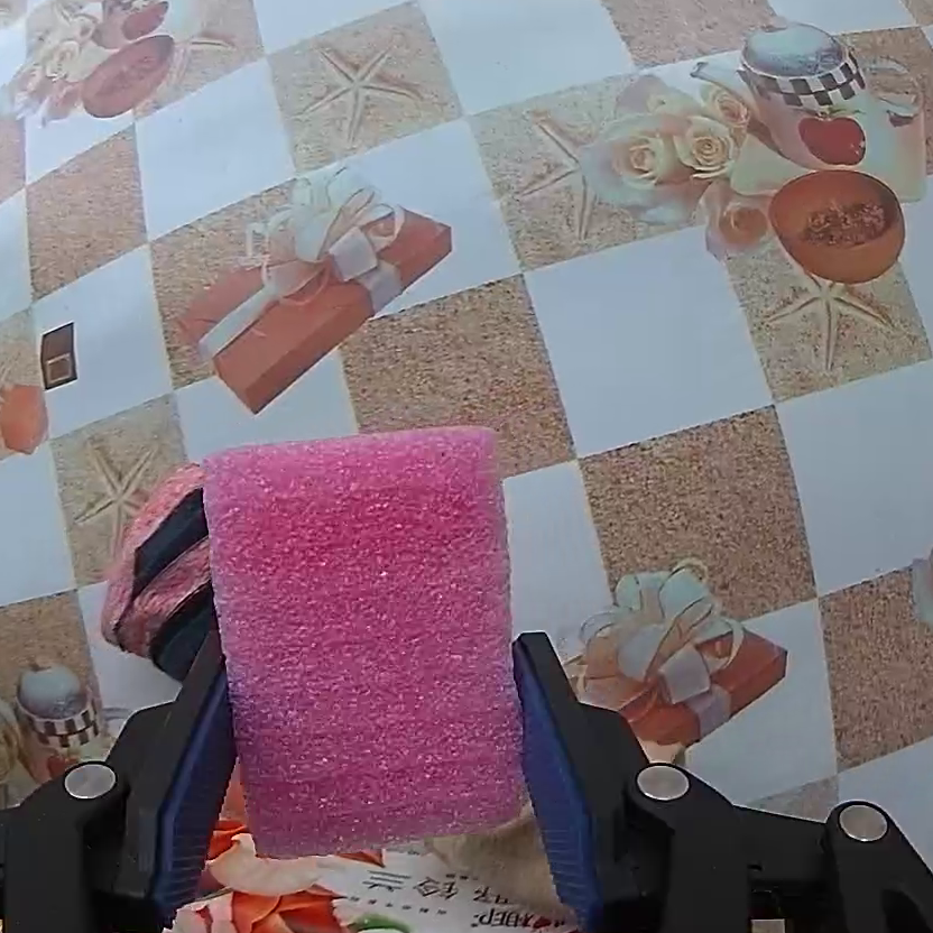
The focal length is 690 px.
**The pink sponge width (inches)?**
1.8

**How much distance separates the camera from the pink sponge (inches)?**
4.2

